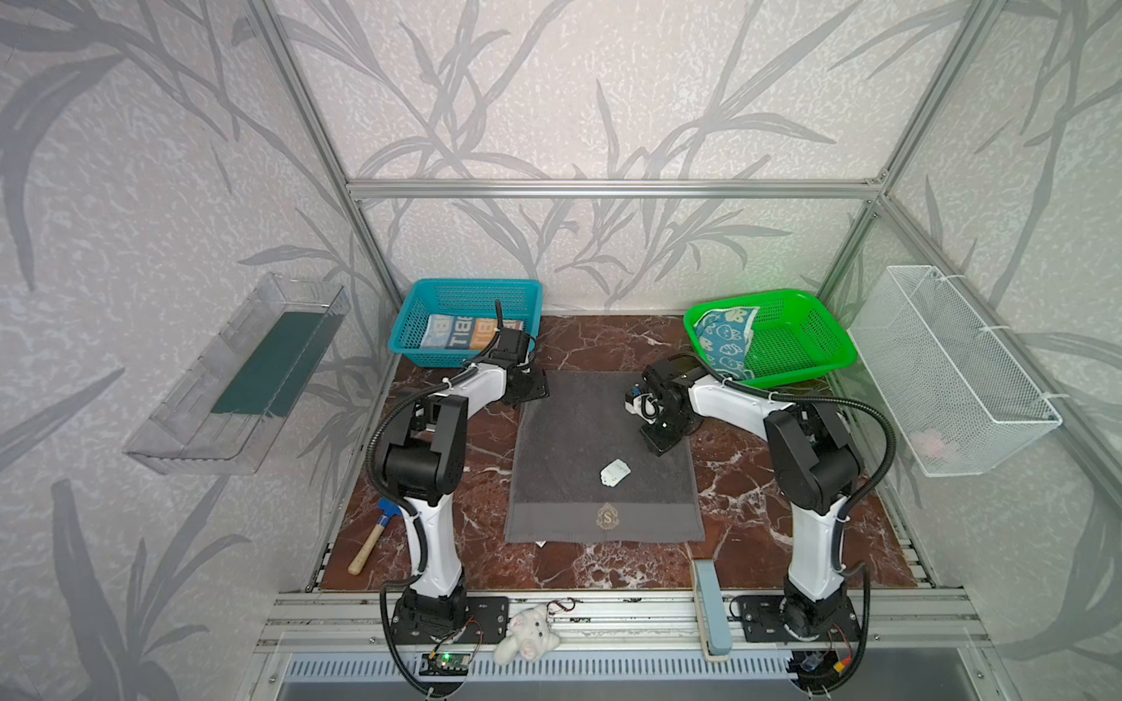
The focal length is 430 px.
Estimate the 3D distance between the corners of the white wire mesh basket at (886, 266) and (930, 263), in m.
0.09
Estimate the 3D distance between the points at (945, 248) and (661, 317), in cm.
63.7
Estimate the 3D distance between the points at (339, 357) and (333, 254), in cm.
22.9
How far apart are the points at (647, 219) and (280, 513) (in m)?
0.98
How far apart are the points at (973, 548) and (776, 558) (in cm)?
33.6
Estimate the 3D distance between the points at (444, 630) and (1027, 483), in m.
0.95
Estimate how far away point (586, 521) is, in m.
0.86
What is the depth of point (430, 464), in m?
0.54
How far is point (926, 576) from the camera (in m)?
0.83
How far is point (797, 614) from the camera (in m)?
0.66
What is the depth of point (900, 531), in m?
0.88
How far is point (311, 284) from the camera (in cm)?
87.6
